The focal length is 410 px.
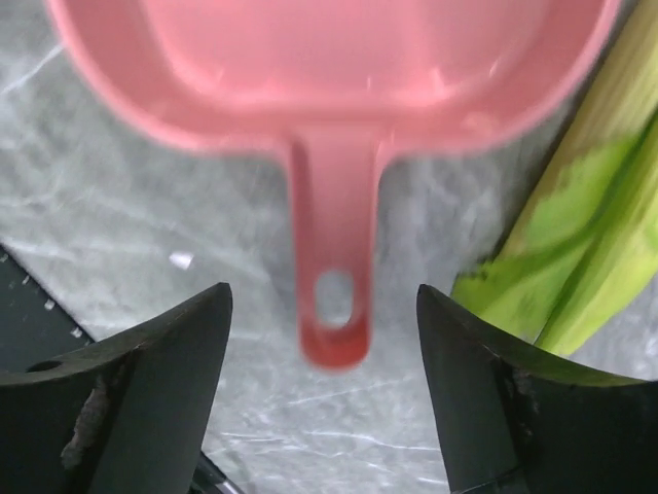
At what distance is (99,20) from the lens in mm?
110

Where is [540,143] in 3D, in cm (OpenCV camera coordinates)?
(7.4, -3.7, 14.5)

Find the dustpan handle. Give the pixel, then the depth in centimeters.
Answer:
(334, 237), 14.1 centimeters

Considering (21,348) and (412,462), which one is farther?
(412,462)

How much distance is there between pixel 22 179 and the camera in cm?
15.8

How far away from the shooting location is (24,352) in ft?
0.713

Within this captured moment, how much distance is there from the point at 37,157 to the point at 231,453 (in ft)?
0.738

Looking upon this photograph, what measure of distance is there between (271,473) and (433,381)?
0.233 meters

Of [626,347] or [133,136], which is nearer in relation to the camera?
[133,136]

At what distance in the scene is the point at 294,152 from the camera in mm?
125

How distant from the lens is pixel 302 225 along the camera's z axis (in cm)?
14.0

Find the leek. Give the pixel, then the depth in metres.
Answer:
(575,237), 0.139 metres

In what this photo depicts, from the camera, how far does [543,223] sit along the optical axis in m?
0.137

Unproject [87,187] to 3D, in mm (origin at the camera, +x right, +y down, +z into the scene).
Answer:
(-99, -23, 159)

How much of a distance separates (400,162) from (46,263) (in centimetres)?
16.4

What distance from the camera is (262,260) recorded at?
180 millimetres

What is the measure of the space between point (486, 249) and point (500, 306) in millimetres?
24

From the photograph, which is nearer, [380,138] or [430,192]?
[380,138]

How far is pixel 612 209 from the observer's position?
12.8cm
